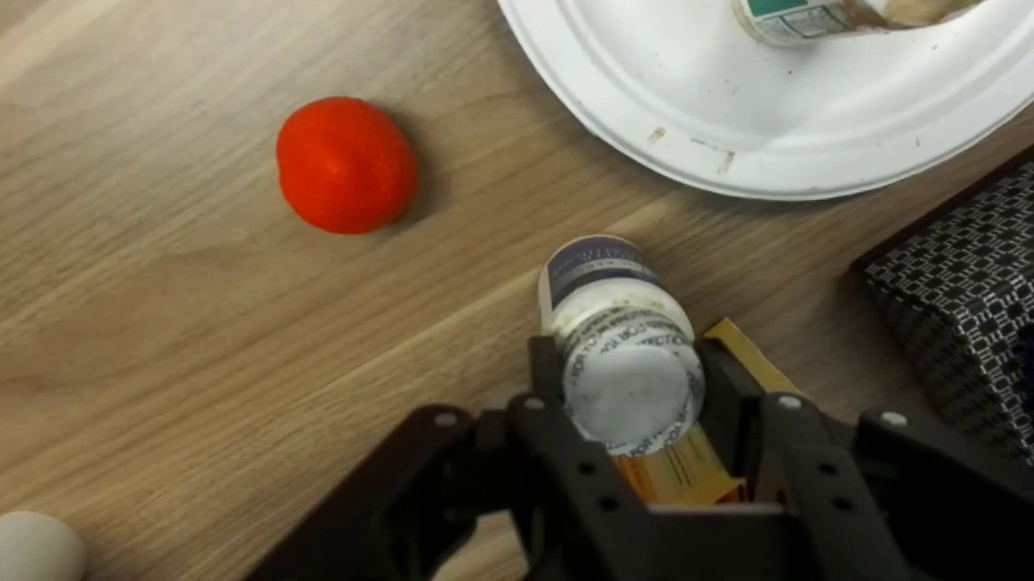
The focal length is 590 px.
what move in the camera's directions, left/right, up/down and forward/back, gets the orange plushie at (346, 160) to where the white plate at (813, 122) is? 0.154 meters right, 0.022 meters up and 0.036 meters forward
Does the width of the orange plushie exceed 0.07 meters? No
